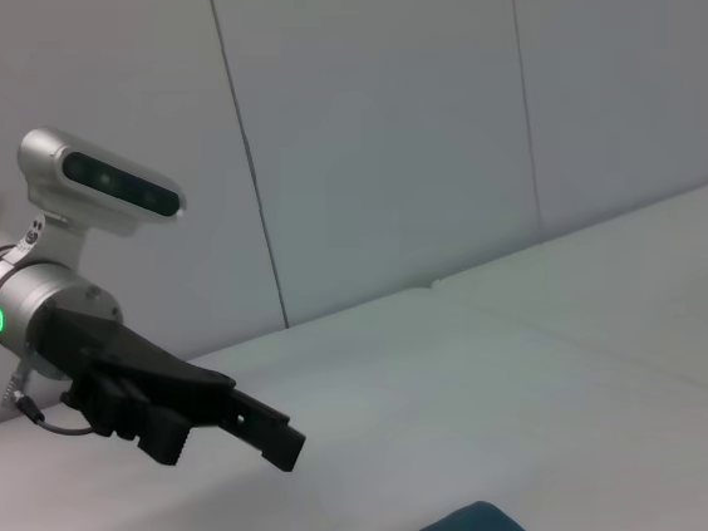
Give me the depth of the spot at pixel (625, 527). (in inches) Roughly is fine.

About 17 inches.

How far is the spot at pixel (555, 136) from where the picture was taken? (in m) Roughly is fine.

About 1.04 meters.

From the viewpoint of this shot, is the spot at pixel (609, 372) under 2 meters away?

Yep.

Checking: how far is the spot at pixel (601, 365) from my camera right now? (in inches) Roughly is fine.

About 25 inches.

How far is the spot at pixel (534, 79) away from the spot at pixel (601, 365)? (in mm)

About 498 millimeters.

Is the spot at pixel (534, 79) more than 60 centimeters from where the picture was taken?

Yep.

